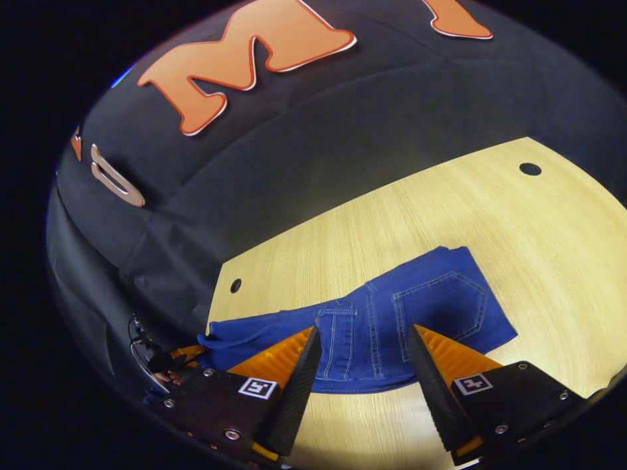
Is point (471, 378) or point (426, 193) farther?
point (426, 193)

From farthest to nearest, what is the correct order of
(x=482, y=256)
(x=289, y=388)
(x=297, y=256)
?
(x=297, y=256)
(x=482, y=256)
(x=289, y=388)

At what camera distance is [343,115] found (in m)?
0.321

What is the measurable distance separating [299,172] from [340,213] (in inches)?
6.72

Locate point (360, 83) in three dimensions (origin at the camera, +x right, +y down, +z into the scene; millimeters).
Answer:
(60, -291, 264)

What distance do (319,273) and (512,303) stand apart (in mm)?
365

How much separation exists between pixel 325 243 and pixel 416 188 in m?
0.261

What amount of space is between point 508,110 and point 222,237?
34.33 inches

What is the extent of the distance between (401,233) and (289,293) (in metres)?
0.279

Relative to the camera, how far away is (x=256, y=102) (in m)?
0.288

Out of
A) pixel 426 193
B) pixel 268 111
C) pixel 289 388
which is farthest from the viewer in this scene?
pixel 426 193

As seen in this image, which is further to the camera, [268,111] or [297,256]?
[297,256]

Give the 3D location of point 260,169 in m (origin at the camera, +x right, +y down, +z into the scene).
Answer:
(-0.116, -0.153, 0.419)

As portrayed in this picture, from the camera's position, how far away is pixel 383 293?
296mm

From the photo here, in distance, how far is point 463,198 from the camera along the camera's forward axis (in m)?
0.351

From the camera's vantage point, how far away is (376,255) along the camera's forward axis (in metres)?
0.382

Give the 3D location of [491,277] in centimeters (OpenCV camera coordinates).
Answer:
(25.4, 7.0, 22.1)

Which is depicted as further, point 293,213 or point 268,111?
point 293,213

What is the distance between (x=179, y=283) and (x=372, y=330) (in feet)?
2.561

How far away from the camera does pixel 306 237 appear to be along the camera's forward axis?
0.553 metres

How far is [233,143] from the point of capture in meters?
0.354

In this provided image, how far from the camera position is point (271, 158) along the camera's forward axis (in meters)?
0.397

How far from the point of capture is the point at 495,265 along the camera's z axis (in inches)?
9.00
